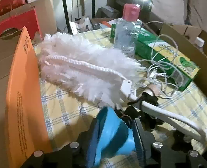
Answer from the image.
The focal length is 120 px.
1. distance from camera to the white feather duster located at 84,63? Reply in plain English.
Approximately 0.186 metres.
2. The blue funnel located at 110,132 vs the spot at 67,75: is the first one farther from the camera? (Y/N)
N
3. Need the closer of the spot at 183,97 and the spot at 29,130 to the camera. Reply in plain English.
Pretty sure it's the spot at 29,130.
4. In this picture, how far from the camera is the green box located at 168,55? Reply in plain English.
Approximately 0.213 metres.
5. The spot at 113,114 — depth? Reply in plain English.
I'd estimate 0.126 metres.
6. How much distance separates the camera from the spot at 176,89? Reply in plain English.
The depth is 0.209 metres.
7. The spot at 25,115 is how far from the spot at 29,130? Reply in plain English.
Around 0.017 metres.
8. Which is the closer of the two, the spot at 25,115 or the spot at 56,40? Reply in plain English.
the spot at 25,115
